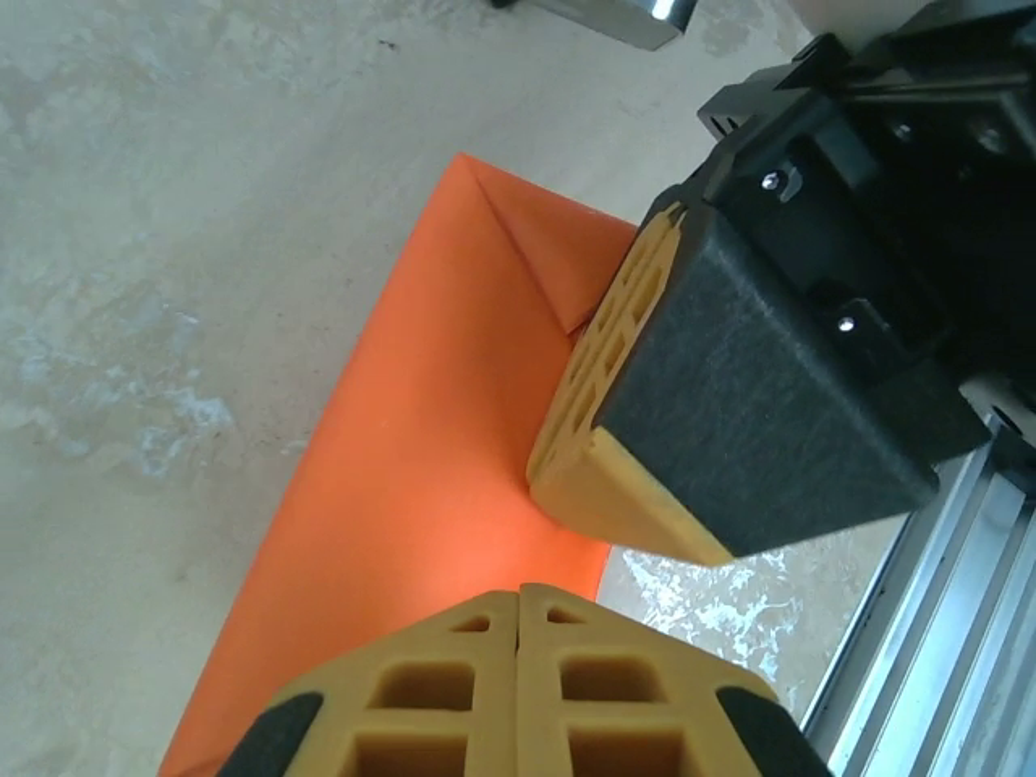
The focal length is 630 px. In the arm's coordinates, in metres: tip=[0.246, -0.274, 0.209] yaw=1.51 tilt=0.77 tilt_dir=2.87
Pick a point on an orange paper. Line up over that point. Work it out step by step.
Orange paper: at (408, 517)
Where the gripper would land: (426, 588)
Gap right in the image ≈ -0.015 m
Gap up in the image ≈ 0.017 m
Image right, in the arm's axes = (cos(yaw), sin(yaw)) = (cos(1.51), sin(1.51)) = (0.061, 0.998)
Image up, in the arm's axes = (-sin(yaw), cos(yaw)) = (-0.998, 0.061)
Move = gap right · image right + gap up · image up = -0.015 · (0.061, 0.998) + 0.017 · (-0.998, 0.061) = (-0.018, -0.014) m
Target = tip + move = (0.246, -0.274) + (-0.018, -0.014) = (0.228, -0.288) m
Length of the move = √((-0.018)² + (-0.014)²) = 0.023 m
Lined up before moving (within 0.02 m)? 0.023 ≥ 0.02, so no
